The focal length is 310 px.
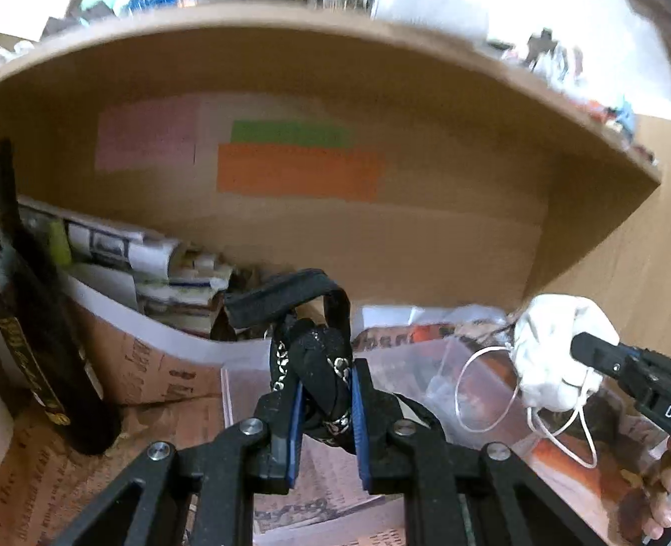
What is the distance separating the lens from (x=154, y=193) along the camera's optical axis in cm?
32.9

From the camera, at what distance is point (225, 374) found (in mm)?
235

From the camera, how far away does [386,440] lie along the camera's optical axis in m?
0.07

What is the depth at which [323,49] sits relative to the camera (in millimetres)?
159

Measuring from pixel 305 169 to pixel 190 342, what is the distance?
240 mm

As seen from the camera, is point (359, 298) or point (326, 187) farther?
point (359, 298)

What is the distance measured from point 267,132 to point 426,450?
14.06 inches

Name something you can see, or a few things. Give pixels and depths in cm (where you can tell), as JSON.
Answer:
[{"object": "dark bottle", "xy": [30, 308]}, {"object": "clear plastic box", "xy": [409, 373]}, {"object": "pouch", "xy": [554, 353], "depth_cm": 13.8}, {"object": "metal chain", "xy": [340, 370]}]

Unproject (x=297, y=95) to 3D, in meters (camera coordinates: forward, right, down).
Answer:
(0.320, -0.044, -0.212)

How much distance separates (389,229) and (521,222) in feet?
0.79

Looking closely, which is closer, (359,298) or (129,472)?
(129,472)

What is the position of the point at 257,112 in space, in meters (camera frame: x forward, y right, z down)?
(0.320, -0.091, -0.192)

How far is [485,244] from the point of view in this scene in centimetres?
44.6

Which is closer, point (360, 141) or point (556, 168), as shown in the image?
point (360, 141)

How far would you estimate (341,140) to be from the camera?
0.35 meters

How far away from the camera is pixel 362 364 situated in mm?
113

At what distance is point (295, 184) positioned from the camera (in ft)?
1.20

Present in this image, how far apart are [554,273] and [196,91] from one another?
589 millimetres
